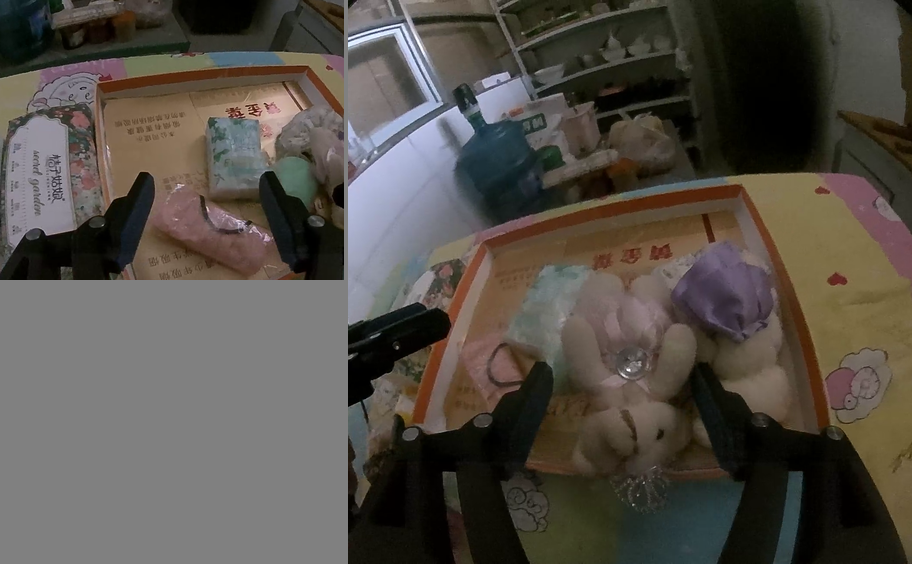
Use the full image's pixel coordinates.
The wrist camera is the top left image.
Prompt: Could you work out the distance between the pink bagged roll at 211,224 and the floral tissue box at 40,174 in cm?
Response: 13.1 centimeters or so.

Prompt: please estimate depth for the mint tissue pack at 235,155
(in cm)
Response: 19.2 centimeters, roughly.

Prompt: I want to know how far the floral tissue box at 40,174 is from the camera. (in cm)
Response: About 14.1 centimeters from the camera.

Prompt: which one is more distant the orange-rimmed box at 200,77 or the spot at pixel 45,119
Response: The orange-rimmed box at 200,77 is further.

